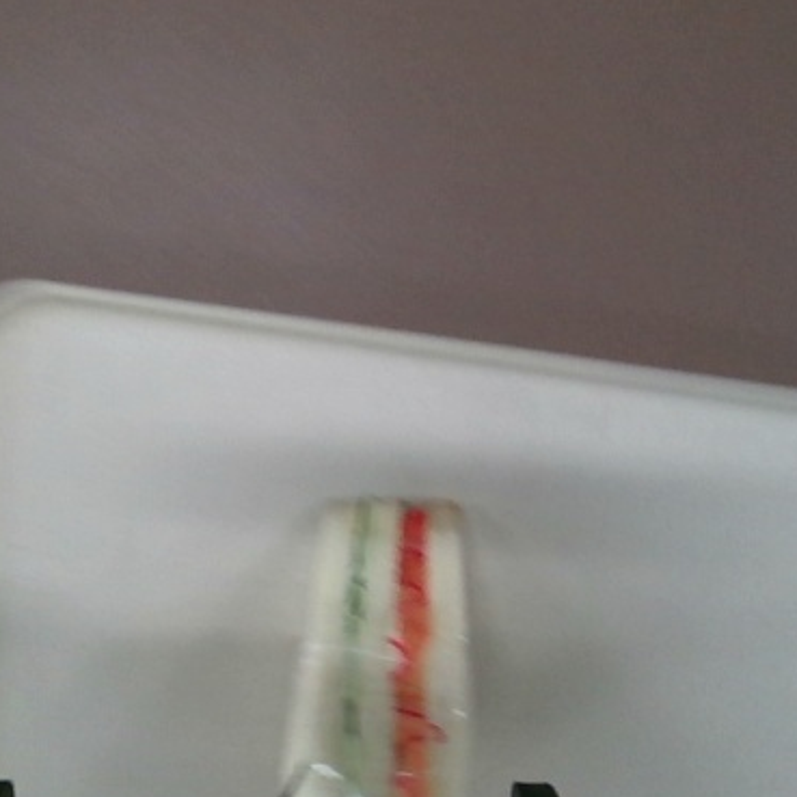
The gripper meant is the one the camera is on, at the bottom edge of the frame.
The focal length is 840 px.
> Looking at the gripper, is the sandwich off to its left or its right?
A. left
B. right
B
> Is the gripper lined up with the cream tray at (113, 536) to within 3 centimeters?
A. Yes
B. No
B
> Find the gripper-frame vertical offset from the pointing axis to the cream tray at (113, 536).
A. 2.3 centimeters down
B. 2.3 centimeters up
B
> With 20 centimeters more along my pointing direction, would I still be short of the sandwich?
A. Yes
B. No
B
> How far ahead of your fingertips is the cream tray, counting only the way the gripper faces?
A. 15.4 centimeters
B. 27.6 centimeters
A
